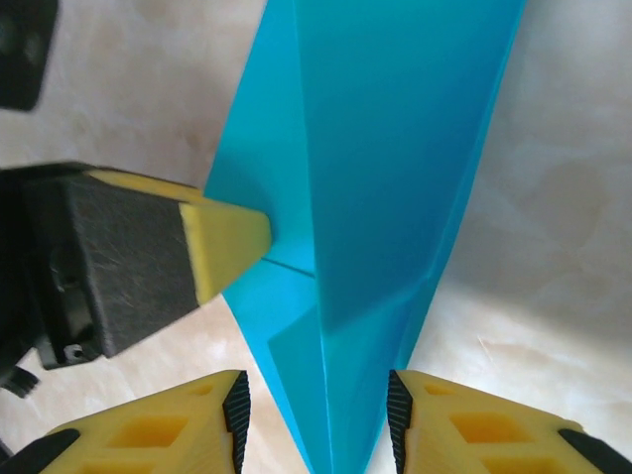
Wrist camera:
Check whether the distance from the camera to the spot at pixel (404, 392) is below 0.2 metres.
yes

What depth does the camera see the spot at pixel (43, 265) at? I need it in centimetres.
12.2 centimetres

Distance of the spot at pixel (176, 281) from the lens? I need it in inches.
5.0 inches

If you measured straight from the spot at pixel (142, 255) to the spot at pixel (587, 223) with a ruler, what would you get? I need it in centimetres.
13.7 centimetres

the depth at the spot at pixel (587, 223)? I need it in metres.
0.116 metres

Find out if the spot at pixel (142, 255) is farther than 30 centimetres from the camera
no

